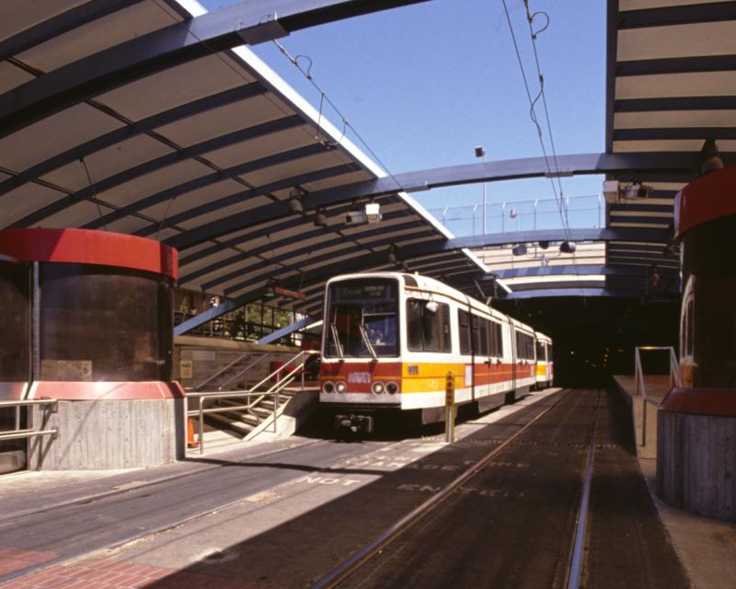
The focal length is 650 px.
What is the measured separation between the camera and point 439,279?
102 ft

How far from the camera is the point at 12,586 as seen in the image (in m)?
4.53

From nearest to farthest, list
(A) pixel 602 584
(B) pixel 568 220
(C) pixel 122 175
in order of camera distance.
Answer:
1. (A) pixel 602 584
2. (C) pixel 122 175
3. (B) pixel 568 220

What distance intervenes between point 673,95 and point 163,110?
953cm

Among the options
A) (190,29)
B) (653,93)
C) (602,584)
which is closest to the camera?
(602,584)

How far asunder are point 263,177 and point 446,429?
815cm

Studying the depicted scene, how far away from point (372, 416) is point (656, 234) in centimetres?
1343

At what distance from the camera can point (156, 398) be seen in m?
10.1

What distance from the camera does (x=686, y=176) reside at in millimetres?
16031

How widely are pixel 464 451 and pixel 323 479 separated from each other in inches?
135

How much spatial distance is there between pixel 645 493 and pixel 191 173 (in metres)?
11.9

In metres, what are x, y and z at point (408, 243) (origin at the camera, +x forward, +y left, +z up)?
(24.70, -1.52, 1.94)

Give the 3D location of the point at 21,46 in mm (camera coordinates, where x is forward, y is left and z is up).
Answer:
(9695, 5160, 3694)

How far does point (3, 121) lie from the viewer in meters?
10.9

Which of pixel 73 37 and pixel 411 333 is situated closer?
pixel 73 37

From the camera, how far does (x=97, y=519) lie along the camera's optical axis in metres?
6.42

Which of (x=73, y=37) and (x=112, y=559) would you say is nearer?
(x=112, y=559)

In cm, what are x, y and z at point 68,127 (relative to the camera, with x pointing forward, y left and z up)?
(1208, 556, 310)

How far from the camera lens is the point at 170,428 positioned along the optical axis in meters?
10.2

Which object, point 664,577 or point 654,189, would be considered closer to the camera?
point 664,577

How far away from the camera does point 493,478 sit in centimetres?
866

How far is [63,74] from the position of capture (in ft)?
34.3

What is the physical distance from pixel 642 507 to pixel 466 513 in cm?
197
